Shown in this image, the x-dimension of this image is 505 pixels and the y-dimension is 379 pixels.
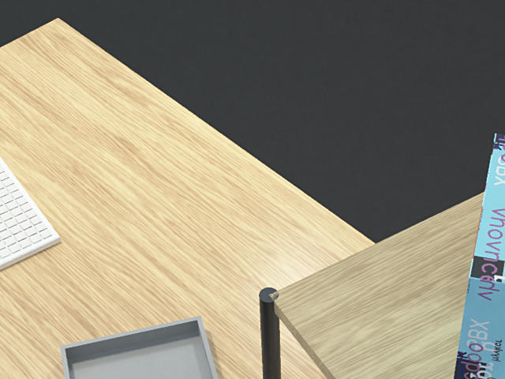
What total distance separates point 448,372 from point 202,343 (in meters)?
0.725

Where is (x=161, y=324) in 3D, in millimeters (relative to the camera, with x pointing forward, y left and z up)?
(1712, 139, -207)

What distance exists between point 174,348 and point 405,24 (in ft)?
7.304

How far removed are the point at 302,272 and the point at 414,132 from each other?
1.583m

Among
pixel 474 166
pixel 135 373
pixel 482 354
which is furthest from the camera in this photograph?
pixel 474 166

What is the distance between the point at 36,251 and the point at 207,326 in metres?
0.331

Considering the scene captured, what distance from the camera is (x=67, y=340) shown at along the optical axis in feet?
5.689

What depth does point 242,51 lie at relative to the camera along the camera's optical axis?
3.626m

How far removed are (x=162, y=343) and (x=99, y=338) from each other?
0.322 ft

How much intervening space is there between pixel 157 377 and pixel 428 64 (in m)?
2.108

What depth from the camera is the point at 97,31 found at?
3731 millimetres

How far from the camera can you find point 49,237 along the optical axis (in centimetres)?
187.4

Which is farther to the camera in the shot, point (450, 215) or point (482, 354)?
point (450, 215)

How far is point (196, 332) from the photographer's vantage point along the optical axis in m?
1.733

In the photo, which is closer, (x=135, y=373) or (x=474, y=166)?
(x=135, y=373)

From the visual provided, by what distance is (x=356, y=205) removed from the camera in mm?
3109

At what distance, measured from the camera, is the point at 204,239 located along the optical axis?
6.158 feet

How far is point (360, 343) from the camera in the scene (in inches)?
41.83

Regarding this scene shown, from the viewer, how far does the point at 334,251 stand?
184.8 centimetres

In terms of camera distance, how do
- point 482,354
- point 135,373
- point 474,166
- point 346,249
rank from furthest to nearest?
point 474,166 → point 346,249 → point 135,373 → point 482,354

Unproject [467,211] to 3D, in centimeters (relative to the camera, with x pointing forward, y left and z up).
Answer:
(118.2, -22.7, -2.3)

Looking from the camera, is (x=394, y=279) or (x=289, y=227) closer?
(x=394, y=279)

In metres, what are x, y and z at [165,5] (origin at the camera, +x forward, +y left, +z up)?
(3.828, 0.298, 0.629)
